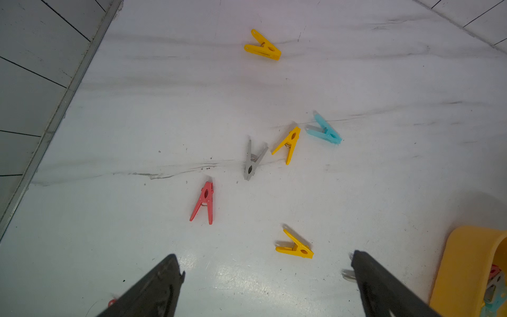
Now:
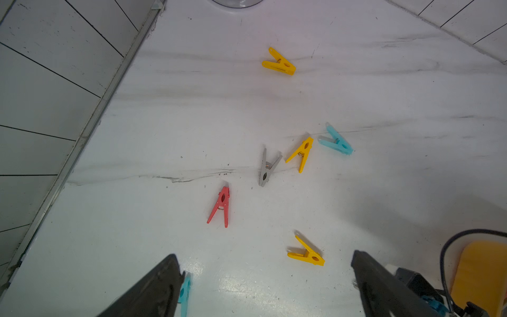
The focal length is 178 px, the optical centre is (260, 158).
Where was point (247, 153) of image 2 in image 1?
[231, 145]
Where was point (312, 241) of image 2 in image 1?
[301, 234]
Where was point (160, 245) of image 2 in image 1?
[140, 246]
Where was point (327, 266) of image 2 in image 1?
[316, 258]
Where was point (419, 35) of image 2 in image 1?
[410, 16]
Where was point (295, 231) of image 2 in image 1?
[283, 225]
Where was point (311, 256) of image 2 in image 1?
[300, 249]
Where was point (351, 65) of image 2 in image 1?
[340, 49]
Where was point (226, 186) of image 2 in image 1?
[209, 181]
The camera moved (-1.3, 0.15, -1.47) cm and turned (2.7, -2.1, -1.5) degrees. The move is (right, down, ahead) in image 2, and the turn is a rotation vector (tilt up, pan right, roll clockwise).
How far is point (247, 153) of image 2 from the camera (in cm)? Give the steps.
Match in image 1: (231, 145)
Lens distortion: small
With the camera's turn undone = (231, 145) rotated by (-2.7, 2.1, 1.5) degrees = (238, 153)
Disparity in x = 238 − 247 = -9 px, too small to triangulate
Estimated depth ≈ 28.4 cm
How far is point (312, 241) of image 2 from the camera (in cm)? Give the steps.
Match in image 1: (301, 234)
Lens distortion: small, but non-square pixels can throw off triangulation
Estimated depth ≈ 28.0 cm
